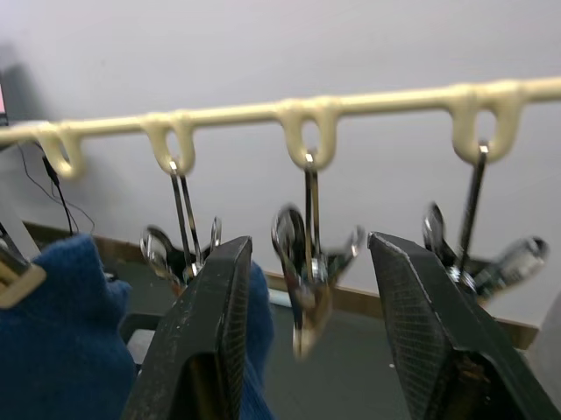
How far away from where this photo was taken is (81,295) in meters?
0.19

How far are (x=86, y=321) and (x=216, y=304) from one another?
16.9 centimetres

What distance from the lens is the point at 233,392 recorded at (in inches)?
2.69

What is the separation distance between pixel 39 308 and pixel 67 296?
1.4cm

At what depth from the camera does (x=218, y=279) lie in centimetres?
7.4

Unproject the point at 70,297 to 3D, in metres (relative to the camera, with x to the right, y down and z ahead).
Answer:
(-0.114, 0.049, 0.184)

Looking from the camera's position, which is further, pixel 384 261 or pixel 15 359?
pixel 15 359

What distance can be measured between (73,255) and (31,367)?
0.06 m

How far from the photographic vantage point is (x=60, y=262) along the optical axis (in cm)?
17.6

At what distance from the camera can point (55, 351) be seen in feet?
0.59

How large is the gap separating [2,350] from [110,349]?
6.2cm

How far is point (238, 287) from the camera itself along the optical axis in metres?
0.08

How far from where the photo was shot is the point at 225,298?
2.72 inches

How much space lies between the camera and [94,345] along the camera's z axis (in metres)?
0.20

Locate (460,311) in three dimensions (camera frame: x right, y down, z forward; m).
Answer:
(0.034, 0.020, 0.064)

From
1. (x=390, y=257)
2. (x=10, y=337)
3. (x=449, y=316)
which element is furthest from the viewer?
(x=10, y=337)

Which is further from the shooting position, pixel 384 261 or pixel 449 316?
pixel 384 261

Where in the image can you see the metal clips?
[308, 254]
